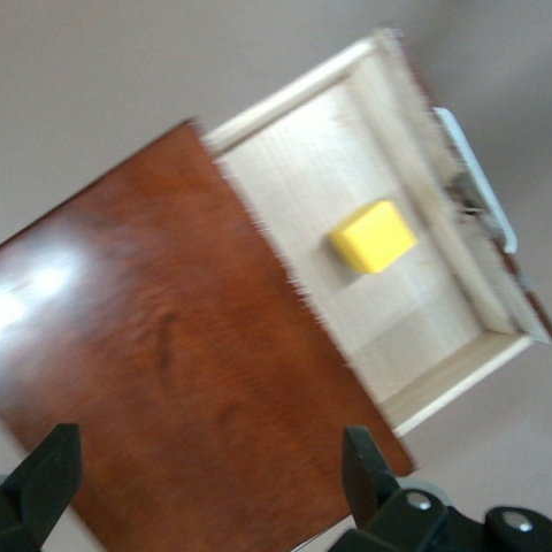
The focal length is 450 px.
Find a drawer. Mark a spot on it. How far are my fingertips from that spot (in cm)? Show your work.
Where the fingertips would meet: pixel (211, 449), depth ≈ 16.4 cm
Drawer: pixel (354, 135), depth ≈ 45.2 cm
Ahead = object depth − fingertip depth = 45.2 − 16.4 = 28.8 cm
Right of the fingertips ≈ 12.8 cm
Down from the fingertips ≈ -21.0 cm
Straight-line distance = √(ahead² + right² + down²) = √(28.8² + 12.8² + (-21.0)²) = 37.9 cm
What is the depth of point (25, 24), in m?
0.505
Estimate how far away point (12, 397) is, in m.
0.344
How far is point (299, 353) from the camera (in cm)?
35.6
